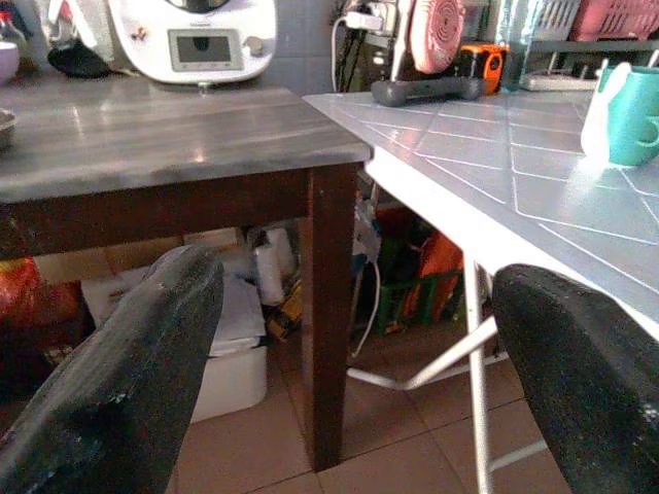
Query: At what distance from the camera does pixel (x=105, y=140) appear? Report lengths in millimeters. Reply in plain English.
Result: Pixel (x=105, y=140) appears at a camera distance of 495 millimeters.
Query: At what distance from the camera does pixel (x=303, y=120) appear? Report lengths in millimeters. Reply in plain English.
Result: Pixel (x=303, y=120) appears at a camera distance of 587 millimeters.
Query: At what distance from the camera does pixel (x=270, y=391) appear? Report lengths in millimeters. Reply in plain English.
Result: Pixel (x=270, y=391) appears at a camera distance of 1056 millimeters.
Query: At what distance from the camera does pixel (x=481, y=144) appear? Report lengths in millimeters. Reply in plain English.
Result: Pixel (x=481, y=144) appears at a camera distance of 510 millimeters.
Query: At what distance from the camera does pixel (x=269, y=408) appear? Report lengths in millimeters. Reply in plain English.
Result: Pixel (x=269, y=408) appears at a camera distance of 1013 millimeters.
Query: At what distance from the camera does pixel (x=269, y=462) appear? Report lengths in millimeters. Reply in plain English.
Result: Pixel (x=269, y=462) appears at a camera distance of 895 millimeters.
